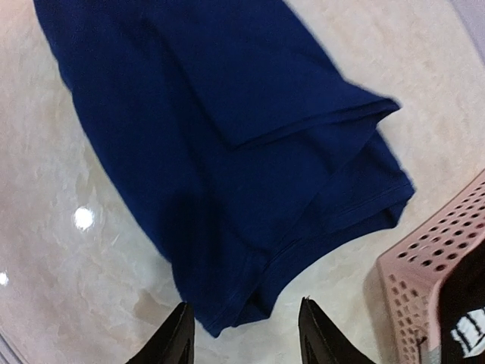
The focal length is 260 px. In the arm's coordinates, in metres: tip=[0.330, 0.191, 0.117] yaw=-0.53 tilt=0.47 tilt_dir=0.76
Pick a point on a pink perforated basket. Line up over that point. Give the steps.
Pink perforated basket: pixel (414, 267)
Going straight down, the gripper lands at: (228, 253)
Error right in the image: about 0.139 m
Error up in the image: about -0.016 m
Image right, in the arm's axes = (cos(yaw), sin(yaw)) = (cos(-0.53), sin(-0.53)) = (0.863, -0.506)
Image up, in the arm's axes = (-sin(yaw), cos(yaw)) = (0.506, 0.863)
Move = error right * image right + error up * image up = 0.139 * (0.863, -0.506) + (-0.016) * (0.506, 0.863) = (0.112, -0.084) m
Target = tip + move = (0.330, 0.191) + (0.112, -0.084) = (0.442, 0.107) m
Distance to move = sqrt(0.112^2 + (-0.084)^2) = 0.140 m
Already lined up (within 0.02 m)? 0.140 >= 0.02, so no
